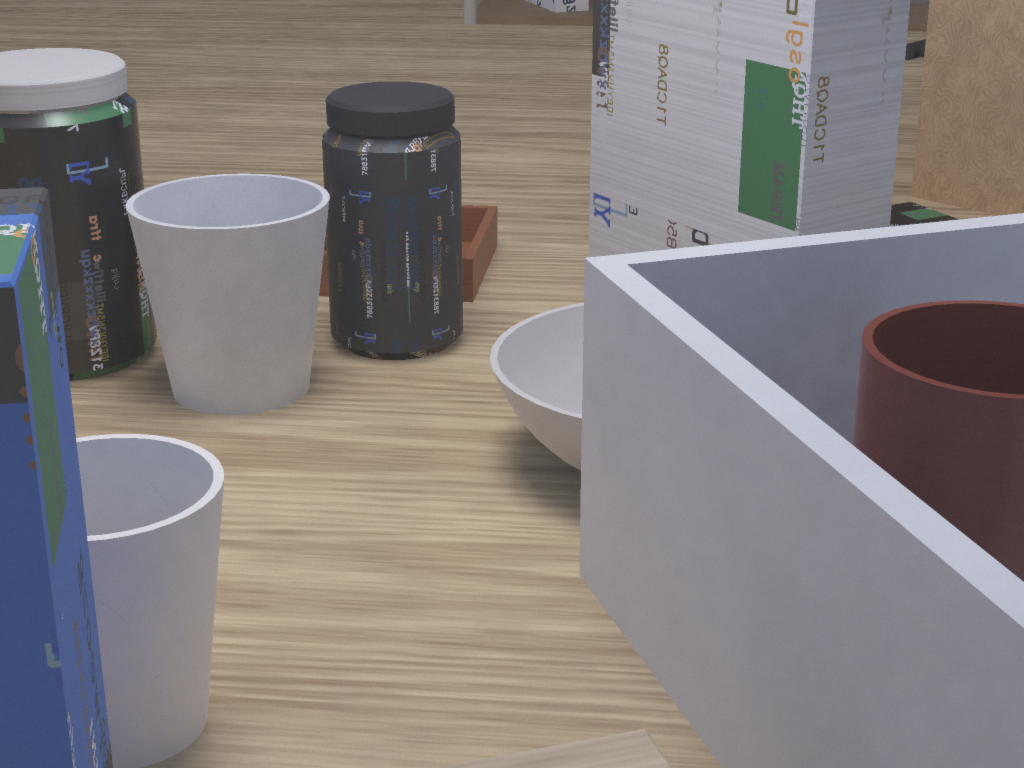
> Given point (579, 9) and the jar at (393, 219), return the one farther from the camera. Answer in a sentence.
I think point (579, 9).
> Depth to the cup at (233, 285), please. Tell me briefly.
68.9 cm or so.
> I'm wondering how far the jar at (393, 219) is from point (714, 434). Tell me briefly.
Somewhere around 32.7 cm.
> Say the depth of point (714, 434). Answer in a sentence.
The depth is 45.6 cm.
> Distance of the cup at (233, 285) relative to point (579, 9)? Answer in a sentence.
That's roughly 104.0 cm.
